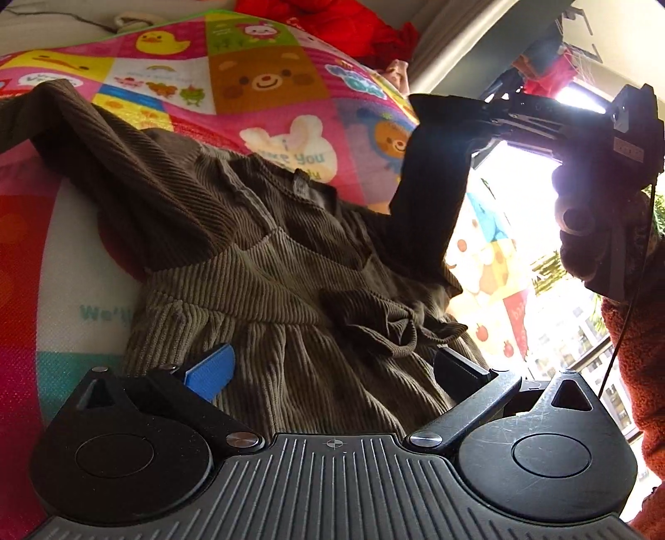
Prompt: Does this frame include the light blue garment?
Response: nope

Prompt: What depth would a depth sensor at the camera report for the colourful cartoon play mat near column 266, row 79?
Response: 45.3 centimetres

